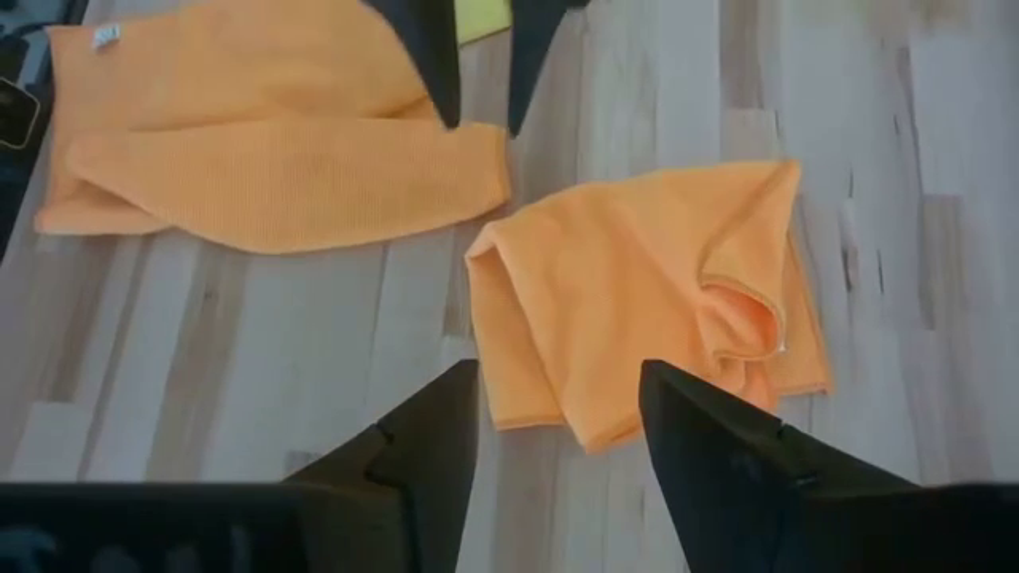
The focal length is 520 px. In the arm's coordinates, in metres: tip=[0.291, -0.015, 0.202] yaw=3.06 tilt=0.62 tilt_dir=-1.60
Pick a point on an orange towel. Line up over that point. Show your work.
Orange towel: pixel (639, 269)
Where the gripper would land: (543, 411)
Offset right in the picture ~ 0.061 m
Offset up in the picture ~ 0.086 m
Picture right, in the arm's axes = (cos(yaw), sin(yaw)) = (cos(3.06), sin(3.06)) = (-0.997, 0.082)
Picture up, in the arm's axes = (-sin(yaw), cos(yaw)) = (-0.082, -0.997)
Move = offset right * picture right + offset up * picture up = 0.061 * (-0.997, 0.082) + 0.086 * (-0.082, -0.997) = (-0.068, -0.081) m
Goal = tip + move = (0.291, -0.015) + (-0.068, -0.081) = (0.223, -0.096) m
Length of the move = sqrt((-0.068)**2 + (-0.081)**2) = 0.106 m
Lined up already (within 0.02 m)? 0.106 >= 0.02, so no
